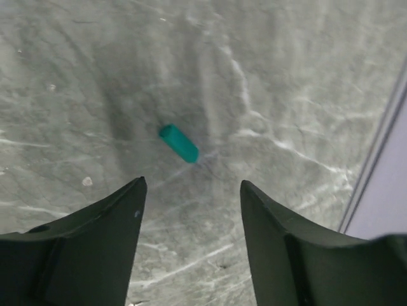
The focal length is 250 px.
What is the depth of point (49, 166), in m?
0.15
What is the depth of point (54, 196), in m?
0.16
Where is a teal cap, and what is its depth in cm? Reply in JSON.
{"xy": [178, 143], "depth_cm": 16.5}
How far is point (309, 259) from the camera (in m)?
0.05
